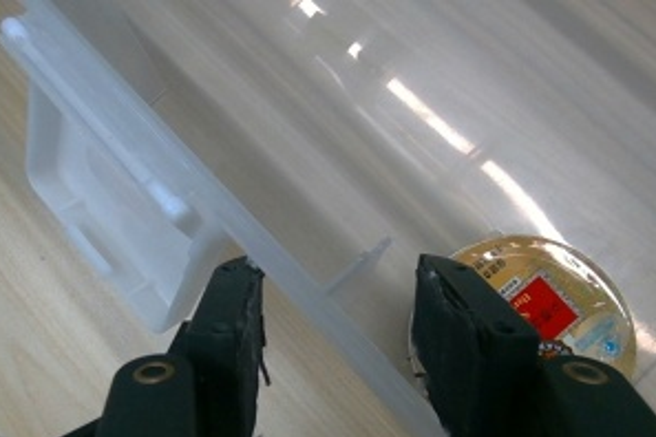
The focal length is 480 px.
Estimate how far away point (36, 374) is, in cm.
19.1
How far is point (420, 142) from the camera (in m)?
0.196
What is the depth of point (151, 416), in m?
0.061
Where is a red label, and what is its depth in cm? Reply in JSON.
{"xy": [537, 301], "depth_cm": 15.5}
